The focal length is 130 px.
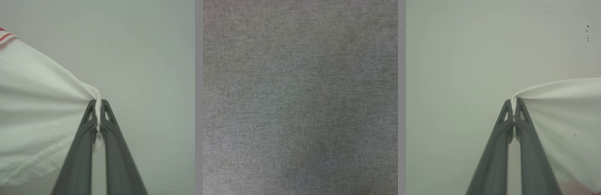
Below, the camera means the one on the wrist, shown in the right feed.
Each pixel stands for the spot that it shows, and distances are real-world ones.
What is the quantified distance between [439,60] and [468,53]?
0.245 ft

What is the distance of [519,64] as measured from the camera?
1.302 ft

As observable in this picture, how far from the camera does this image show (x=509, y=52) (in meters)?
0.382

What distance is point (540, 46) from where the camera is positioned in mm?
395

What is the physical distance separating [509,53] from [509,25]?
3.00 inches

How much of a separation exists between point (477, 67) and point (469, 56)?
35 mm

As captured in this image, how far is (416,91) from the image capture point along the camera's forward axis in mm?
360

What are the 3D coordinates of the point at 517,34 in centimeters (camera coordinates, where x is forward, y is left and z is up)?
(37.4, -4.1, 18.2)

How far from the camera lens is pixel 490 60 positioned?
37.7cm

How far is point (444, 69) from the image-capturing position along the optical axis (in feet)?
1.187

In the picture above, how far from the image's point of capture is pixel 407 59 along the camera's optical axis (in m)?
0.342

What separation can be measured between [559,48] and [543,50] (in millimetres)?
58

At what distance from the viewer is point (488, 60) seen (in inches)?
14.80

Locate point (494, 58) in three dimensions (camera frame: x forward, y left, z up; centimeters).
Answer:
(37.7, 2.6, 11.1)

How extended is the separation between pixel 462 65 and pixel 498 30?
0.138 m

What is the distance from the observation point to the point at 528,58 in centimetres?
39.7

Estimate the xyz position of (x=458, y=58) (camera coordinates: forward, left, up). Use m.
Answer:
(0.363, 0.118, 0.103)
